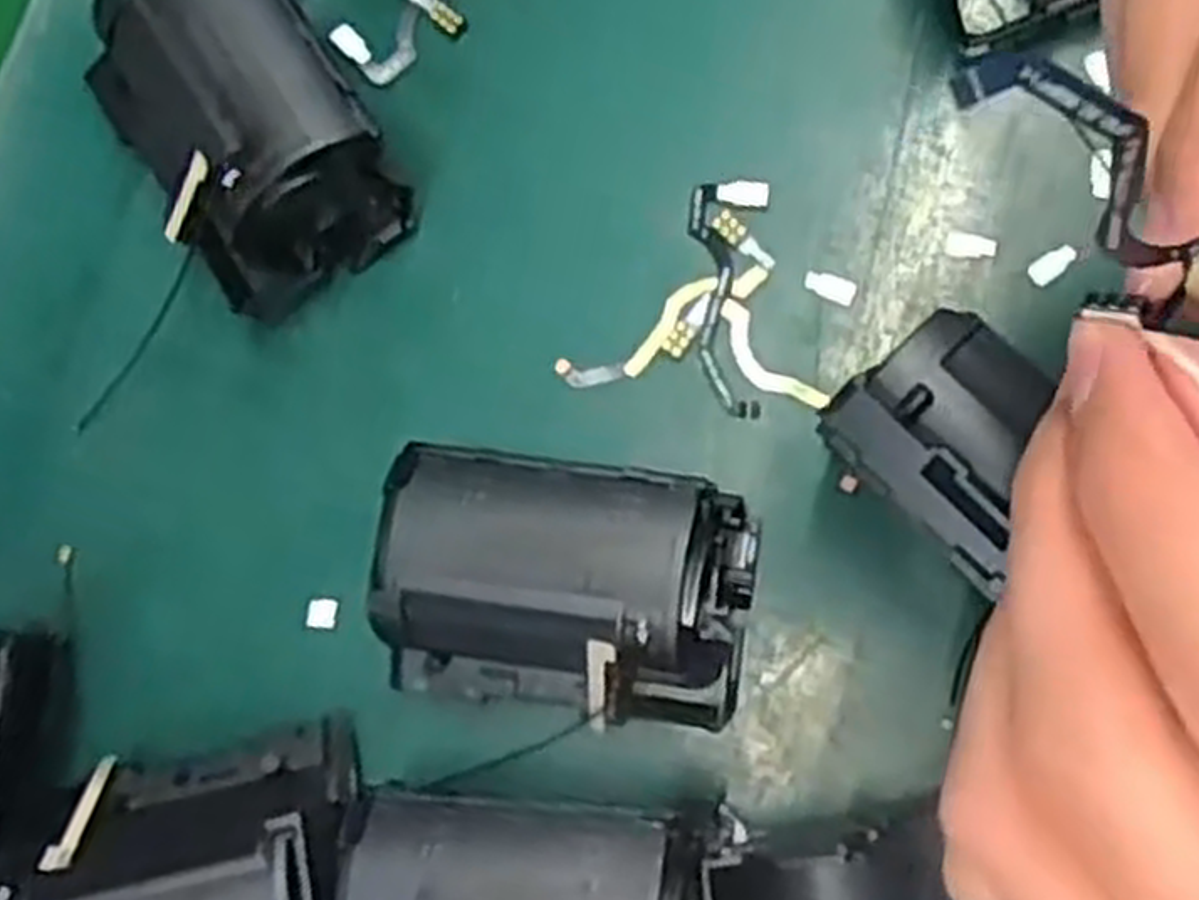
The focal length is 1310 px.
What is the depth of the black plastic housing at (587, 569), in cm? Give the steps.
Opposite edges: (370, 564), (751, 611)
Actual span ≈ 7.7 cm
Apparent span = √((751 − 370)² + (611 − 564)²) = 384 px
Distance = focal length × actual span ÷ apparent span = 1310 × 7.7 ÷ 384 = 26.3 cm
